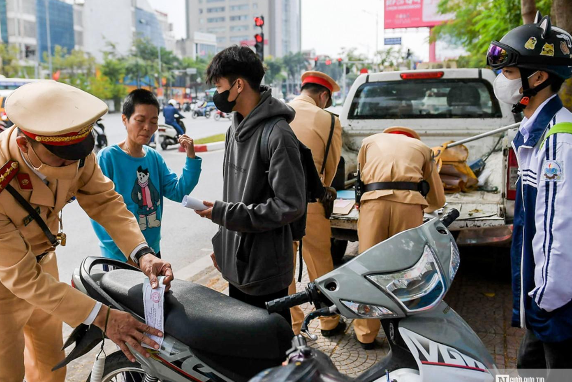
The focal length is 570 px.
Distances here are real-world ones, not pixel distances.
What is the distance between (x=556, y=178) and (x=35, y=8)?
84.7 metres

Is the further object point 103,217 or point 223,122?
point 223,122

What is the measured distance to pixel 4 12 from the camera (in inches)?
2868

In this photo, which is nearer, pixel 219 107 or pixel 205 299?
pixel 205 299

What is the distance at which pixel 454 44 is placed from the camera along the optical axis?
21.9m

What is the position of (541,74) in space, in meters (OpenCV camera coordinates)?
(0.98, -0.45, 2.22)

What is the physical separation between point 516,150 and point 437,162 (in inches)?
120

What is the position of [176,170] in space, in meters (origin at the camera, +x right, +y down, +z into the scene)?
(-2.41, -0.45, 12.49)

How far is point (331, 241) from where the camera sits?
16.0ft

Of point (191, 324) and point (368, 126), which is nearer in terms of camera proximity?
point (191, 324)

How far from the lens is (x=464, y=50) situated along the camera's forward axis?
22.8 meters

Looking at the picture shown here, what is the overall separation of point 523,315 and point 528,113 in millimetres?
796

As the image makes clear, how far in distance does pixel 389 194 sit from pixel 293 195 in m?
1.38

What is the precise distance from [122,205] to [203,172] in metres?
9.54

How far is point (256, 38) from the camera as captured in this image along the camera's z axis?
1381 cm

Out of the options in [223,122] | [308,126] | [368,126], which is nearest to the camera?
[308,126]

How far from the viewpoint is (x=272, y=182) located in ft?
7.95

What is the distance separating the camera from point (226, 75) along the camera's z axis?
2484 mm

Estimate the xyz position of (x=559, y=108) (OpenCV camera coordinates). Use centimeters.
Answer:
(104, -32, 221)

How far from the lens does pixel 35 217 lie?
2.15m

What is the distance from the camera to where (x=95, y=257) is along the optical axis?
2.43m

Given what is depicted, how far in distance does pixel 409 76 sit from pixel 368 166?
2.41 metres

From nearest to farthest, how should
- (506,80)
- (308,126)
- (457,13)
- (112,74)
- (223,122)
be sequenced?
(506,80)
(308,126)
(457,13)
(223,122)
(112,74)
